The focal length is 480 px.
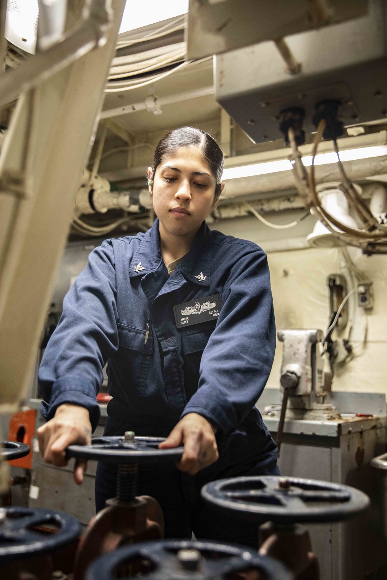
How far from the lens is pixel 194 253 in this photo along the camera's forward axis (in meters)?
1.34

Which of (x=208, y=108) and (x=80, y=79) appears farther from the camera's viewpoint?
(x=208, y=108)

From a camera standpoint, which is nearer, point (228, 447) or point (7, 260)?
point (7, 260)

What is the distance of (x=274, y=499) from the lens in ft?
2.62

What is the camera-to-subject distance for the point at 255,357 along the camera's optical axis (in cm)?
105

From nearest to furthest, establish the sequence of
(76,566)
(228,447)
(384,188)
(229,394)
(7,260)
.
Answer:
(7,260)
(76,566)
(229,394)
(228,447)
(384,188)

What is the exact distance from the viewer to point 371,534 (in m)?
2.40

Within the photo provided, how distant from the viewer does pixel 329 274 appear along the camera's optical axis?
336cm

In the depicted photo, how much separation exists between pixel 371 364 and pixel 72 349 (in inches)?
101

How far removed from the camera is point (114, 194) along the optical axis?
3.40m

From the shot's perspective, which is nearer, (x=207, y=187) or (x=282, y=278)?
(x=207, y=187)

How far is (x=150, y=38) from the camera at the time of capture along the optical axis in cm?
208

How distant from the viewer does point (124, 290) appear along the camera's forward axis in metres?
1.30

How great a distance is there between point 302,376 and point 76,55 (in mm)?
2036

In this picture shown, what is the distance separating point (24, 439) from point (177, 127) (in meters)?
2.60

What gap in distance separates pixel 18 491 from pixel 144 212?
2.18m

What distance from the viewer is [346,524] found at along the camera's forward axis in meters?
2.17

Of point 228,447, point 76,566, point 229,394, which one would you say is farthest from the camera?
point 228,447

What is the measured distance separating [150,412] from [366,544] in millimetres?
1747

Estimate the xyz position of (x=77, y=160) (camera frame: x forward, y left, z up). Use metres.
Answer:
(0.71, 0.17, 0.19)

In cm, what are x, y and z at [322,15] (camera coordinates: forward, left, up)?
(72, -19, 41)

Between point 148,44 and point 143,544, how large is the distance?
82.8 inches

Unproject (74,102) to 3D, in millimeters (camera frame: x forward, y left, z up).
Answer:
(706, 175, 275)
